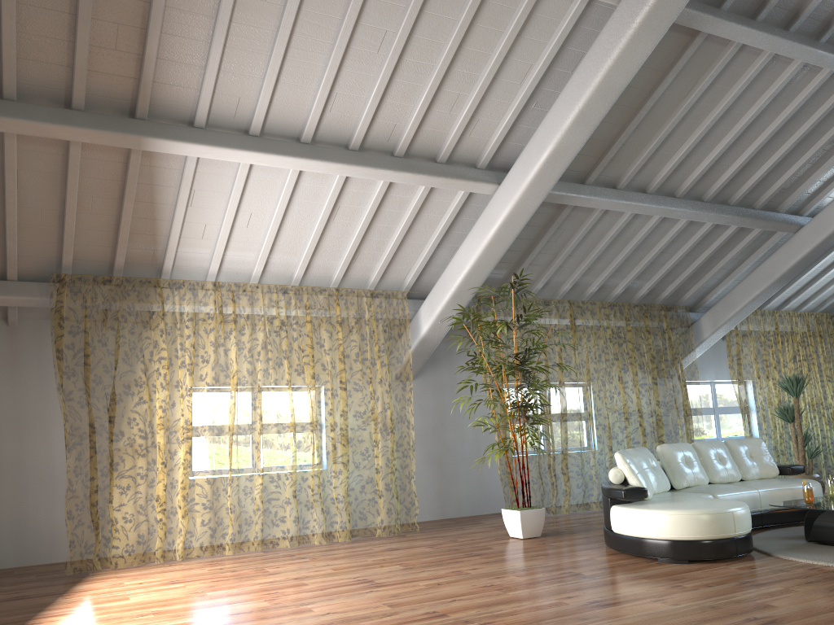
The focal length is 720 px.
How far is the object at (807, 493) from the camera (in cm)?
572.5
